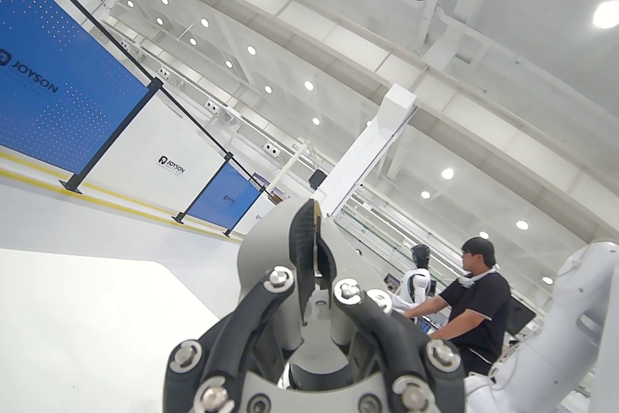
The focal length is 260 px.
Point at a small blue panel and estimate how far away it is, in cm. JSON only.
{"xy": [228, 201], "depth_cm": 407.4}
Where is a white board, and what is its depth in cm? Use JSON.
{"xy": [172, 172], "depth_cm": 284.8}
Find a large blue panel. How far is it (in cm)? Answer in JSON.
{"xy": [47, 95], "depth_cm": 151.1}
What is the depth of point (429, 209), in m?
6.099
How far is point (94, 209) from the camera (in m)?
1.992
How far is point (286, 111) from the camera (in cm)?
630.3
